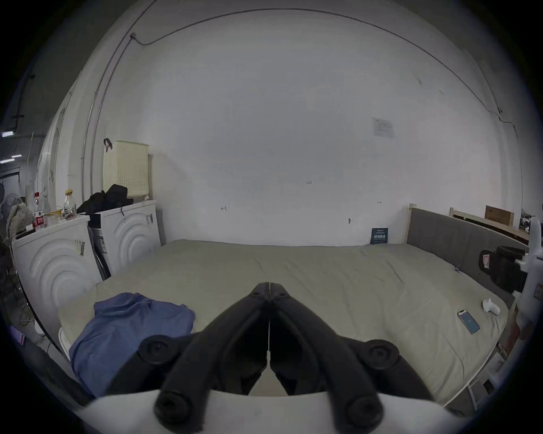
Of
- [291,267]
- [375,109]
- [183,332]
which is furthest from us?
[375,109]

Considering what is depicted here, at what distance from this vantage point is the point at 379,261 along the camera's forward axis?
0.81 m

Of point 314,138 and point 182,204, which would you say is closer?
point 314,138

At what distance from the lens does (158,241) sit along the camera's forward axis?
1.12 meters

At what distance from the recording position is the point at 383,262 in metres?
0.79

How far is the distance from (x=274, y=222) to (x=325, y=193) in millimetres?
436

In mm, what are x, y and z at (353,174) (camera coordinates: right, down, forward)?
(618, -330, 1095)

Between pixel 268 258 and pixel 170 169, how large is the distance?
1098mm

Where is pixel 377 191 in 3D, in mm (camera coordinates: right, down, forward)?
(855, -215, 1103)

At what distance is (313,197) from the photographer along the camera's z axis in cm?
114.5

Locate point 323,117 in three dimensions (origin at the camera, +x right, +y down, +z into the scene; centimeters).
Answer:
(39.4, -76.6, 102.7)

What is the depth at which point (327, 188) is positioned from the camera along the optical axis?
44.41 inches

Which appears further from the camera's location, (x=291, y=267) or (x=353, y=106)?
(x=353, y=106)

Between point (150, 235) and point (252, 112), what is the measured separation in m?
1.25

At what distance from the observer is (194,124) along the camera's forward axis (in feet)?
3.56

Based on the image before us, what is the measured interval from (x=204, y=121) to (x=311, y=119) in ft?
2.76

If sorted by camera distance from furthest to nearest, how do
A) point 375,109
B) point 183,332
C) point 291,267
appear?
point 375,109
point 291,267
point 183,332

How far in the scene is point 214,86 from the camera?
1004 millimetres

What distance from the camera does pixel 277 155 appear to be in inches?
43.55

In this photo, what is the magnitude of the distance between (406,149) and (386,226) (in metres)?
0.73

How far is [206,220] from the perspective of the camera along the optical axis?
4.015 feet

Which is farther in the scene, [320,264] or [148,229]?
[148,229]

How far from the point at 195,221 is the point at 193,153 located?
562mm
